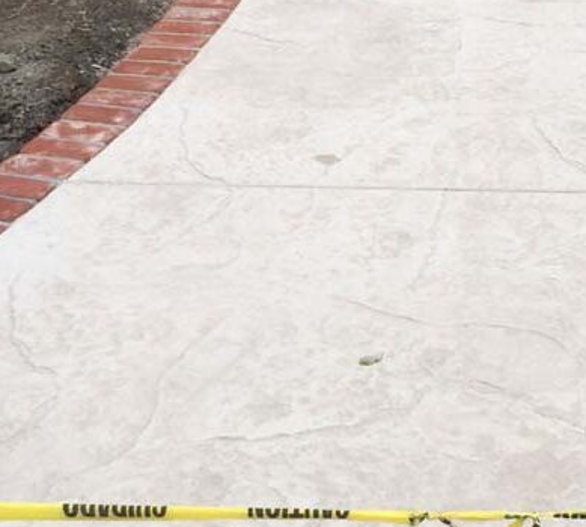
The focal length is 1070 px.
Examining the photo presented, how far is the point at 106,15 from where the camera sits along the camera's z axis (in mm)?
4998

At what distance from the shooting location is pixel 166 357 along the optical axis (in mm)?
3029

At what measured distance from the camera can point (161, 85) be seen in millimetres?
4358

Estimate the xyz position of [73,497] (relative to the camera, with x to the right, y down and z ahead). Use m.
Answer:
(-0.52, 0.57, 2.64)

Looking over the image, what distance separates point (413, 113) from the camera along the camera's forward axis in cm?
402

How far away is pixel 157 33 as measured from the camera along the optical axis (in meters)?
4.76

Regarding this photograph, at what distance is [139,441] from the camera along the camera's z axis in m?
2.77

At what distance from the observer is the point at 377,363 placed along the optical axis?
293 cm

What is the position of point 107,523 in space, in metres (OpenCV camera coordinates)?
(-0.43, 0.62, 2.58)

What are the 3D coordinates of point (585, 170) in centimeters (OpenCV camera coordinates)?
(101, -32, 362)

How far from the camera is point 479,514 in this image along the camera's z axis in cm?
246

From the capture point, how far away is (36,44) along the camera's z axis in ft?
15.7
